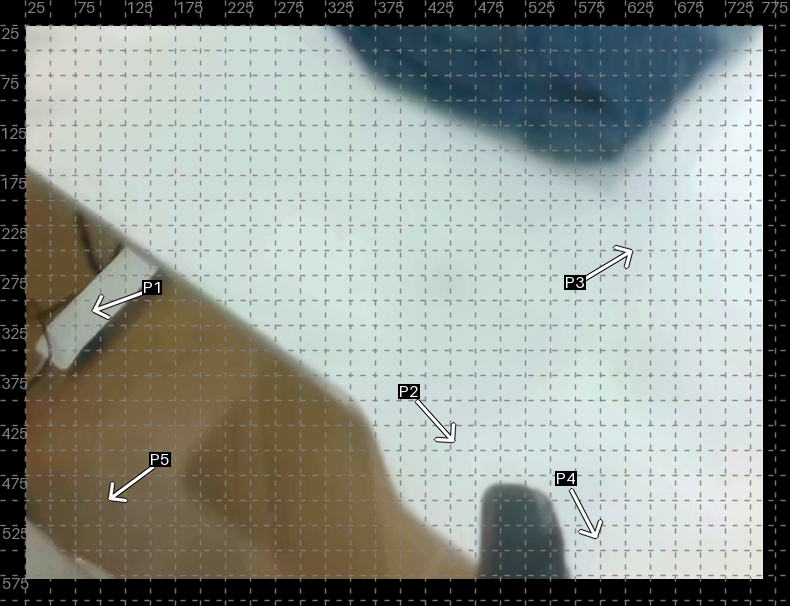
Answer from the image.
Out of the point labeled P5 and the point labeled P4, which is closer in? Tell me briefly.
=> It looks like the point labeled P4 is nearer.
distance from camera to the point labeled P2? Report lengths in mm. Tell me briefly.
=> Maybe 442 millimetres.
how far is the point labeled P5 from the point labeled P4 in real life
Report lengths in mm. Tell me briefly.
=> ~1225 millimetres
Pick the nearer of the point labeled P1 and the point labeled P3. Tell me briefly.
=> Should be the point labeled P3.
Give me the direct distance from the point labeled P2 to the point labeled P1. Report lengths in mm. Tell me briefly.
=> 1003 millimetres
